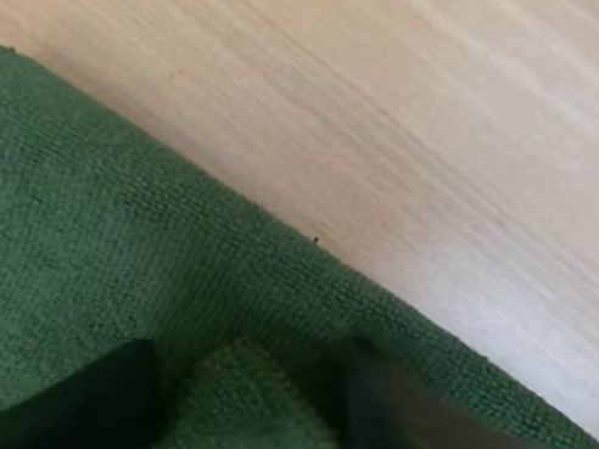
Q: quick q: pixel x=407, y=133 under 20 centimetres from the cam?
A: yep
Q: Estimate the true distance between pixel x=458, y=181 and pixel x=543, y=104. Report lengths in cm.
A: It's about 2.9 centimetres.
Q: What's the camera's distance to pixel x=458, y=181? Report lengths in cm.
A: 12.2 centimetres, roughly.
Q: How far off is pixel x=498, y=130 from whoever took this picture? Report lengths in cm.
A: Looks like 12.2 centimetres.
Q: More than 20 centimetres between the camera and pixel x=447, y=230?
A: nope
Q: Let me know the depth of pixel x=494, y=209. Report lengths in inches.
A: It's about 4.7 inches away.
